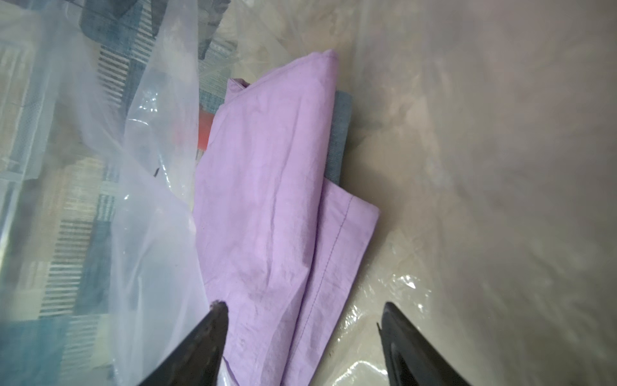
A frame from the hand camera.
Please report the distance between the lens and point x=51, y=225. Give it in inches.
Looks like 21.7 in.
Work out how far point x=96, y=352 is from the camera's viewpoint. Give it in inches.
It's roughly 25.0 in from the lens.
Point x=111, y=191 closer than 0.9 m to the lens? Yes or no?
Yes.
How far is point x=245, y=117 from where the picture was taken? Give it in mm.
Close to 211 mm.
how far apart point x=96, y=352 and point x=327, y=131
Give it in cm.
Around 93.1 cm.
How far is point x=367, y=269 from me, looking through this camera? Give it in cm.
Around 14.7 cm.
